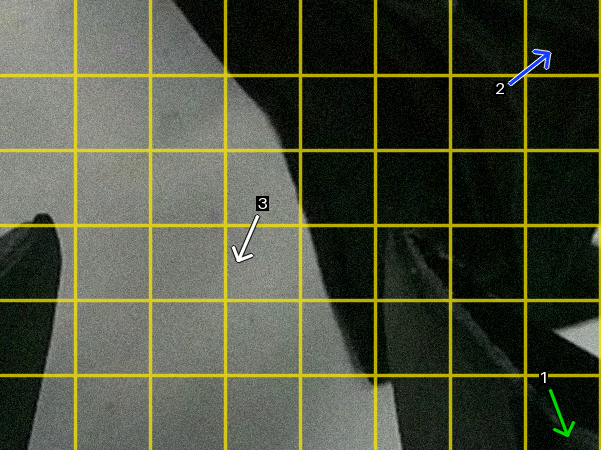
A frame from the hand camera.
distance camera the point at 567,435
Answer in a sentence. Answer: In this image, the depth of the point at 567,435 is roughly 71mm.
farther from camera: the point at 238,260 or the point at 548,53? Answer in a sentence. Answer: Between the point at 238,260 and the point at 548,53, the greater distance from the camera belongs to the point at 238,260.
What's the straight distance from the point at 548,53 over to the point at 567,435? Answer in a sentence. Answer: The actual distance between the point at 548,53 and the point at 567,435 is close to 137mm.
